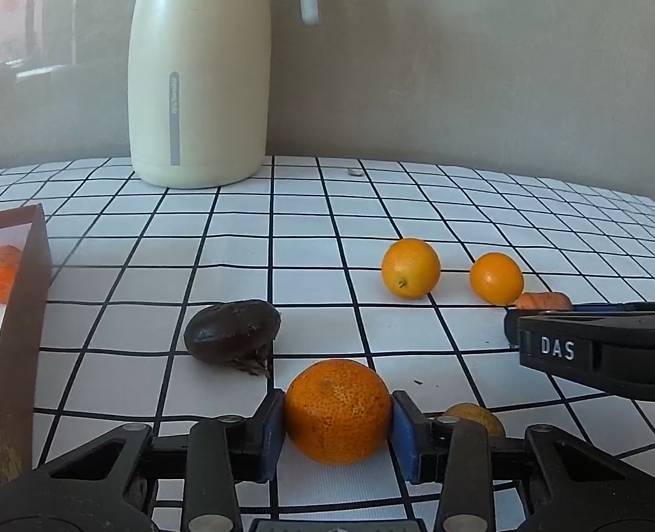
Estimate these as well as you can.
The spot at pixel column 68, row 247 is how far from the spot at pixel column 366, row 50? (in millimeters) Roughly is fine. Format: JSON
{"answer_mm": 362}
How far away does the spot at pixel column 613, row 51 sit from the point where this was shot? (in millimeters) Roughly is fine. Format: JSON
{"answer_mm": 447}
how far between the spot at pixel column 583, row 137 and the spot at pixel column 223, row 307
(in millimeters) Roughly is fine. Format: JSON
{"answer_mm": 550}
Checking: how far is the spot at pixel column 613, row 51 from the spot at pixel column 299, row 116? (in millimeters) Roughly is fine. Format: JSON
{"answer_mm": 441}
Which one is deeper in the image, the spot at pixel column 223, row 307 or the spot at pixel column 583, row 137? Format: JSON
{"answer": "spot at pixel column 583, row 137"}
